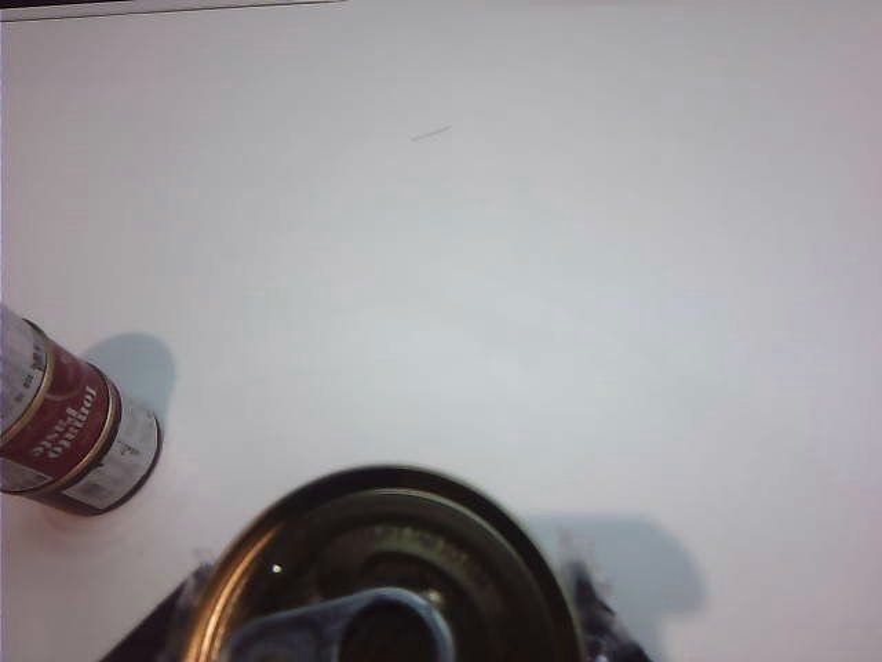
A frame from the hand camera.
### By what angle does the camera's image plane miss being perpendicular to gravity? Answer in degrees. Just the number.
31

